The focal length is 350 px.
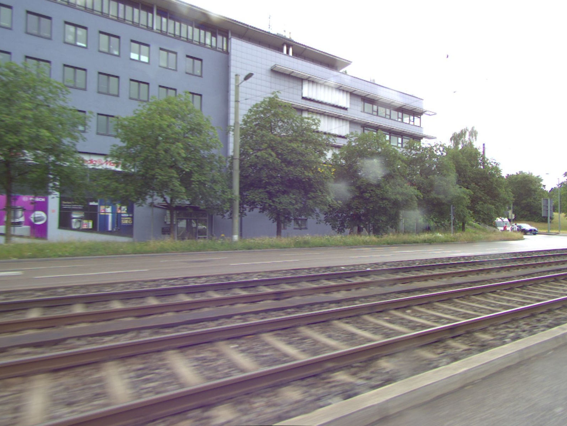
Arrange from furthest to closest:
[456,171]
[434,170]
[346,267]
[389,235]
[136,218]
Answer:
[456,171] → [434,170] → [136,218] → [389,235] → [346,267]

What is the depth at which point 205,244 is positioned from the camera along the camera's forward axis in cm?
1968

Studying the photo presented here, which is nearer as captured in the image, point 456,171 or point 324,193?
point 324,193

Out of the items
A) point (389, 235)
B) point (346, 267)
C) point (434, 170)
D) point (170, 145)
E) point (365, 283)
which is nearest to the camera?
point (365, 283)

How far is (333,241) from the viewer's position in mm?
24594

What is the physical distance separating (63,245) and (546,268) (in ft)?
64.3

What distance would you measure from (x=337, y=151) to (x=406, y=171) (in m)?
7.87

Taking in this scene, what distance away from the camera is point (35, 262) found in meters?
13.0

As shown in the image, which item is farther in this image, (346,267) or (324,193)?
(324,193)

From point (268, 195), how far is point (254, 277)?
688 inches

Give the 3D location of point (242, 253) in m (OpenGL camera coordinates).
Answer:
(-2.00, -1.88, -16.80)

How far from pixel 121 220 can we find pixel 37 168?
1444 cm

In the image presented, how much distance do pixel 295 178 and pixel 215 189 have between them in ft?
19.8

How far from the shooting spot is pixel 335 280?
9225 millimetres

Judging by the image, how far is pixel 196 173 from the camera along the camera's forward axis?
2062 cm

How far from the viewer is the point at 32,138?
57.6 ft

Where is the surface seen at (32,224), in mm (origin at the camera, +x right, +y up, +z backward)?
(-20416, -859, -27833)

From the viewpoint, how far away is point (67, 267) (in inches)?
434

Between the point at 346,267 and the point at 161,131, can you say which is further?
the point at 161,131

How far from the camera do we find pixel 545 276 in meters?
10.2

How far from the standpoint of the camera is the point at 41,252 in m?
15.3

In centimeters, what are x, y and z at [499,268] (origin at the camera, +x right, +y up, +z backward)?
(726, -178, -1190)

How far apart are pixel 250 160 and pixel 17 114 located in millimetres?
13952
